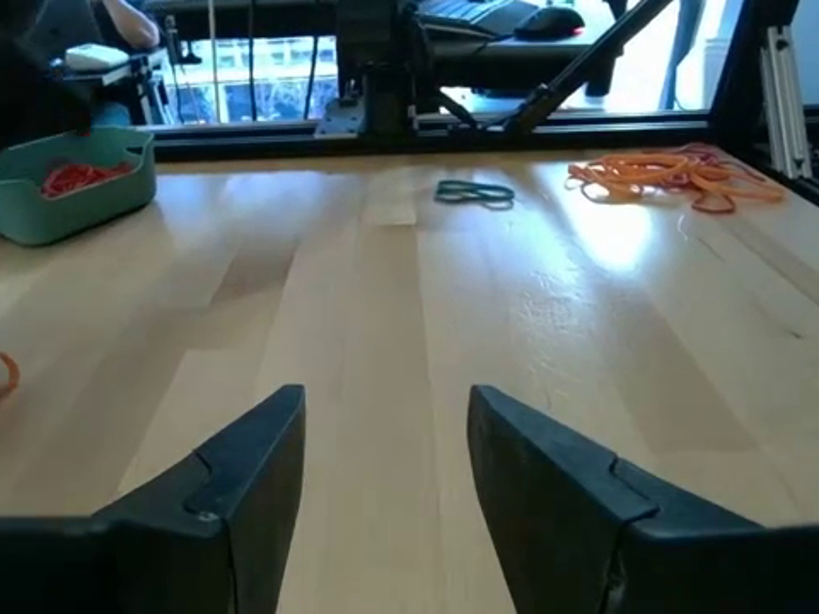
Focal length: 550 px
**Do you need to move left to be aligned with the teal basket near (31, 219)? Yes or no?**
yes

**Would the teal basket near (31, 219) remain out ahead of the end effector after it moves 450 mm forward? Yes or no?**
no

